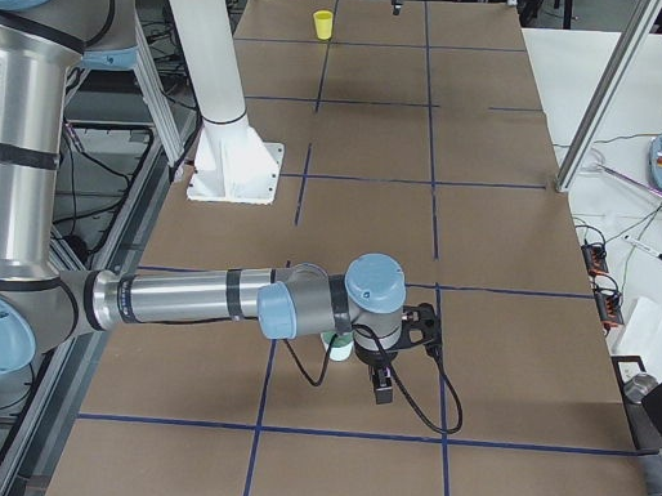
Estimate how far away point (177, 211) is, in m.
1.392
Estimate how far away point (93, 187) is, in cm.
249.1
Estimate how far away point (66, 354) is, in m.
1.931
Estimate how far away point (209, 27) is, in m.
1.070
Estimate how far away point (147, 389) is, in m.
1.073
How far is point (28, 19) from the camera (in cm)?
51.0
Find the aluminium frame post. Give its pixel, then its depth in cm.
(605, 103), 118.5 cm
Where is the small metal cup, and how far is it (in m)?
(638, 387), 1.088 m
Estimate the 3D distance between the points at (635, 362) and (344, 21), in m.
1.751
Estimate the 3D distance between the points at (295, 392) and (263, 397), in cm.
7.2
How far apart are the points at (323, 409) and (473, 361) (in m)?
0.367
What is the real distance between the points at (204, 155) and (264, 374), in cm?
73.3
